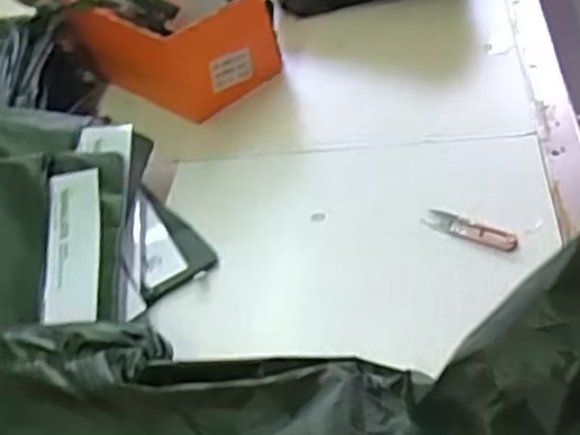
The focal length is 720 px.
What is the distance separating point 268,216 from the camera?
0.778 meters

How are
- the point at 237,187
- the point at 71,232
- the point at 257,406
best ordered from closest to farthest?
1. the point at 257,406
2. the point at 71,232
3. the point at 237,187

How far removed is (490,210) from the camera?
781 millimetres

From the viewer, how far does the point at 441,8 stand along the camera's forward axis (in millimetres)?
1111

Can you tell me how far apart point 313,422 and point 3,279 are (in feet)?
1.249

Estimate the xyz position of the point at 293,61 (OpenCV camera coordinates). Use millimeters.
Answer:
(12, -215, 1021)

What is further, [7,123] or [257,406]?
[7,123]

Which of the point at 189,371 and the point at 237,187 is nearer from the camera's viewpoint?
the point at 189,371

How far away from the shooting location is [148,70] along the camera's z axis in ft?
3.035

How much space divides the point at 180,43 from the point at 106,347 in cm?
40.2

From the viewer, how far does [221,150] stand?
2.918 feet

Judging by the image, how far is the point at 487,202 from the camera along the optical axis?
78.3cm

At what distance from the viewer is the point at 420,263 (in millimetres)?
694

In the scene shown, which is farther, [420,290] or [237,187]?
[237,187]

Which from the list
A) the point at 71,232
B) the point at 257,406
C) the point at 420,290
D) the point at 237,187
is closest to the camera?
the point at 257,406

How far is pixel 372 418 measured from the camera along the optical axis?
56.7 cm

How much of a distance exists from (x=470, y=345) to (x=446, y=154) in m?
0.384

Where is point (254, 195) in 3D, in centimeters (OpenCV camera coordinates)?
(-3.2, -2.4, 81.2)

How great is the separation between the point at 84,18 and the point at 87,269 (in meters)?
0.370

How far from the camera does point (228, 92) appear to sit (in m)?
0.937

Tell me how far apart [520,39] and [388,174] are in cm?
33.8

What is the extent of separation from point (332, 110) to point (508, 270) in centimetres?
34.1

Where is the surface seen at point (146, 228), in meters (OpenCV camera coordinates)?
(-0.140, 0.012, 0.806)
